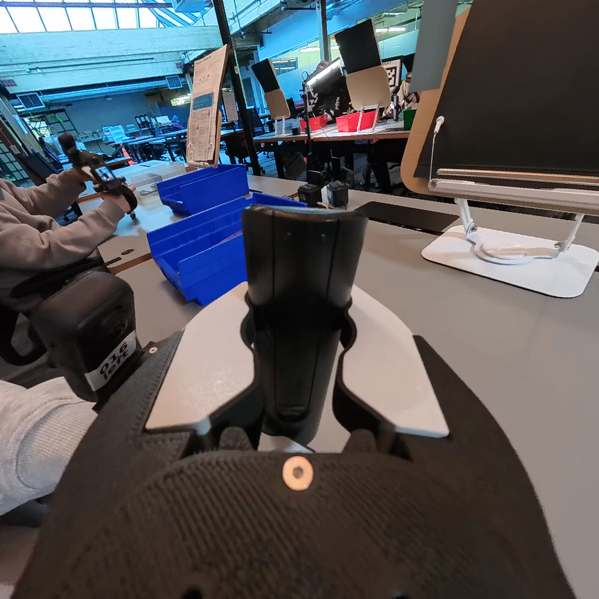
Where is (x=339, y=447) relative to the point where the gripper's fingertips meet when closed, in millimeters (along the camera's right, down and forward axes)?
(40, 154, 104)

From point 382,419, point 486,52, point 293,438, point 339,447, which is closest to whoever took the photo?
point 382,419

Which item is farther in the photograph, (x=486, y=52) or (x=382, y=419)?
(x=486, y=52)

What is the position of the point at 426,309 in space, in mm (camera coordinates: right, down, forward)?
(190, 16, 376)

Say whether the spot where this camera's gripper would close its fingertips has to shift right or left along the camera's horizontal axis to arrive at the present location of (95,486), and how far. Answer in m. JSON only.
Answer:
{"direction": "left", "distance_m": 0.041}

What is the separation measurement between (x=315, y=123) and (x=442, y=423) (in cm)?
303.4

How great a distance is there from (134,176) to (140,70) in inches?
233.38

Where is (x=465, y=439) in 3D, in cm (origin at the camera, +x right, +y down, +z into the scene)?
(4.0, 3.4, 6.1)

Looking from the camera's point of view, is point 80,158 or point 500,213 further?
point 80,158

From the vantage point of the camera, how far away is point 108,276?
146 millimetres

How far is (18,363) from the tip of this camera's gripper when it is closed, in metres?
1.27

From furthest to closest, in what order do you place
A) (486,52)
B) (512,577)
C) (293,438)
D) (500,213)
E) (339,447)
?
1. (500,213)
2. (486,52)
3. (339,447)
4. (293,438)
5. (512,577)

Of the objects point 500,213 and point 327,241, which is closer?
point 327,241

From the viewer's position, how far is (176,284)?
18.38 inches

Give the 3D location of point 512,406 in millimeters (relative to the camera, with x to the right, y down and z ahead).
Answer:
(215, 108, 253)

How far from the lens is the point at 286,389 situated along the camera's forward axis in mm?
126

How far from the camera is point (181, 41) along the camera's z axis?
5.00 m

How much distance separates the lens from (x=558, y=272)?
38.7 cm

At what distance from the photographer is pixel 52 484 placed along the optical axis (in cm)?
21.9

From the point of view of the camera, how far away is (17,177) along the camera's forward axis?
14.475ft

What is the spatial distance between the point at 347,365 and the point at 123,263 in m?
0.77

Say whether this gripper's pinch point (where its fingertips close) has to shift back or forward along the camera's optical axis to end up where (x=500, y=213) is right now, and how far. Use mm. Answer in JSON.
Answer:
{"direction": "forward", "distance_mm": 421}

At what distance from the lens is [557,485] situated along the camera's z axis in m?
0.20

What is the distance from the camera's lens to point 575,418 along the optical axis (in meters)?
0.24

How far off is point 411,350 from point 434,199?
1.64m

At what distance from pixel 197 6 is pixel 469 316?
7022mm

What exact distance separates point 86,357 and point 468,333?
0.39 m
